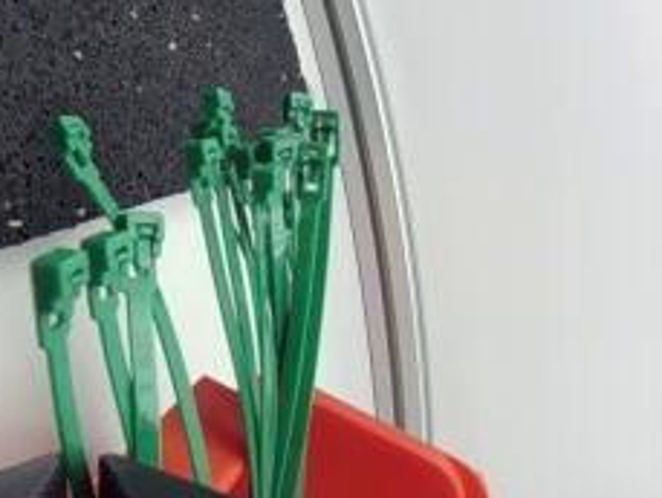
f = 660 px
Prompt: Depth of the spot at pixel (x=461, y=209) from the viewer? Answer in cm. No need to be exact.
Response: 51

Prompt: Give me the depth of the red box at (x=394, y=487). Answer in cm. No need to be exact.
Response: 18

Prompt: What is the distance between the camera and the spot at pixel (x=429, y=259)? Answer in cm. No need to be exact.
Response: 52

Prompt: How far does the spot at pixel (x=186, y=73) lie from the point of view of this shot? Answer in cm. No need to be exact.
Response: 26

Prompt: What's the distance from my viewpoint to the spot at pixel (x=489, y=424)? Answer in cm. No need to be exact.
Response: 53

Prompt: How far is it from the red box at (x=394, y=487) over to the spot at pixel (x=489, y=424)? Answer in cm. No need to be exact.
Response: 38

Prompt: Can you tell me which is farther away, the spot at pixel (x=582, y=131) or the spot at pixel (x=108, y=105)?
Response: spot at pixel (x=582, y=131)

Prompt: does the spot at pixel (x=91, y=444) exceed 9 cm in distance from the camera
True or false?
Response: true

